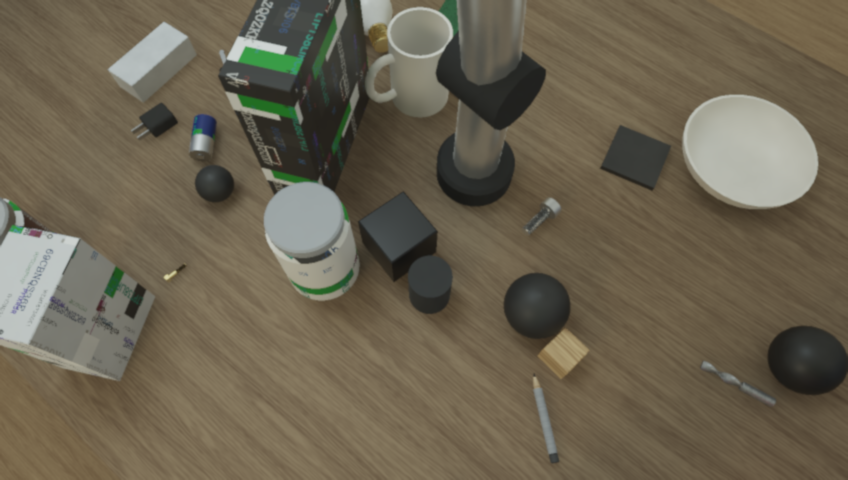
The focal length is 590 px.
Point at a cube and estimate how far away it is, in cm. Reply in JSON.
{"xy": [563, 353], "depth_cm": 57.8}
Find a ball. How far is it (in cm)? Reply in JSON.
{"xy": [537, 305], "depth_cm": 56.4}
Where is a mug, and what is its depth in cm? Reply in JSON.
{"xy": [412, 70], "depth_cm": 65.0}
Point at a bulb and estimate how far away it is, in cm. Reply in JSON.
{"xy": [377, 22], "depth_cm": 73.4}
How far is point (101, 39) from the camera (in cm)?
77.4
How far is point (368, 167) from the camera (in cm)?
69.8
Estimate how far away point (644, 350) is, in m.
0.612
